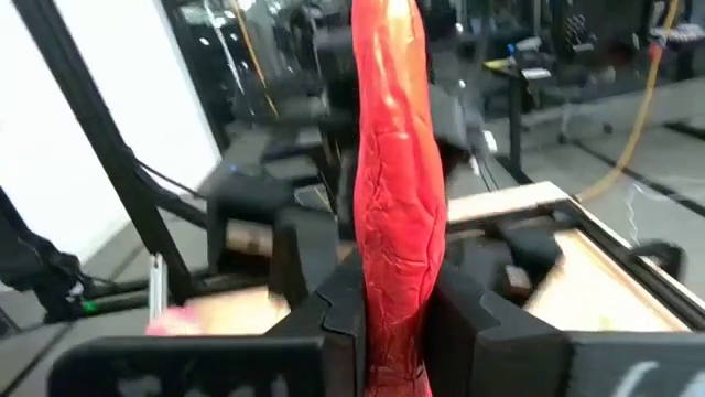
deeper object, point (100, 62) vs point (21, 239) = point (100, 62)
point (514, 167) depth (centimetres) = 274
red pepper in frame = Yes
